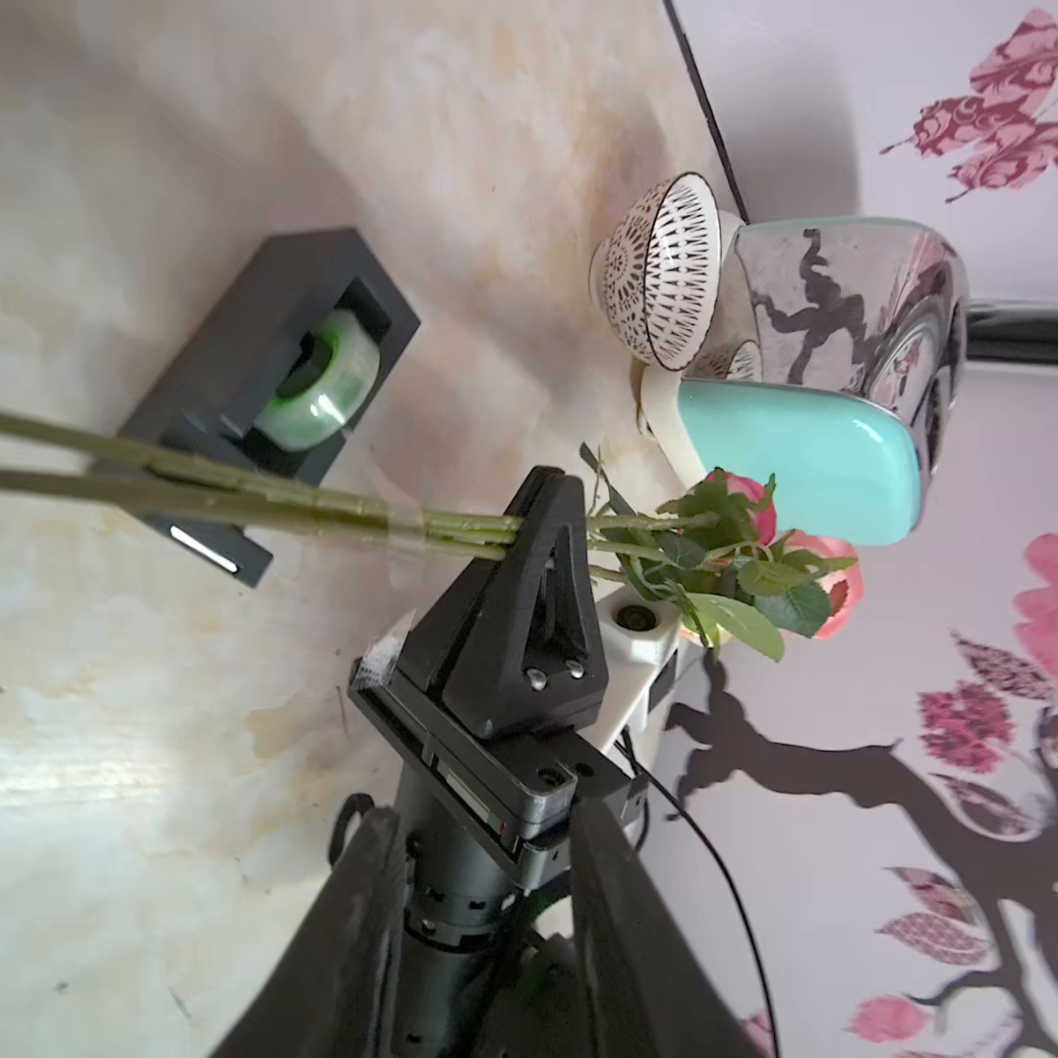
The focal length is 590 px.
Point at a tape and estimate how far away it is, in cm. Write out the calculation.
Location: (318, 398)
Opposite edges: (283, 450), (363, 331)
Span in the image = sqrt((363 - 283)^2 + (450 - 331)^2) = 143 px
Physical span: about 4.7 cm
Depth = focal length * physical span / span in the image = 590 * 4.7 / 143 = 19.4 cm
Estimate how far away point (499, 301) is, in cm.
35.1
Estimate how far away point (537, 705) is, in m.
0.194
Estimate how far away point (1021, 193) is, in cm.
52.7
